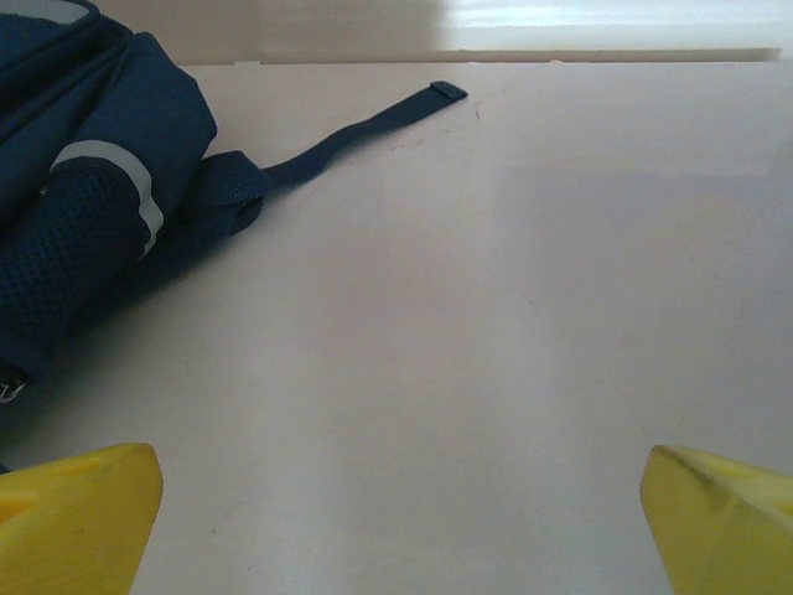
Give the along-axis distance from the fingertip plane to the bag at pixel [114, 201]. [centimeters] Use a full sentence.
To be level with the bag, the gripper must still advance 11.4 cm.
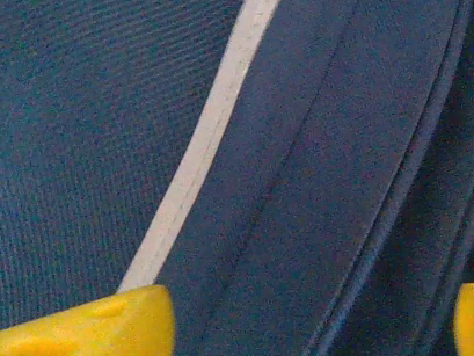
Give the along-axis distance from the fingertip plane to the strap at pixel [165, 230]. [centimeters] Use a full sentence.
To be level with the strap at pixel [165, 230], the gripper must still advance 3.7 cm.
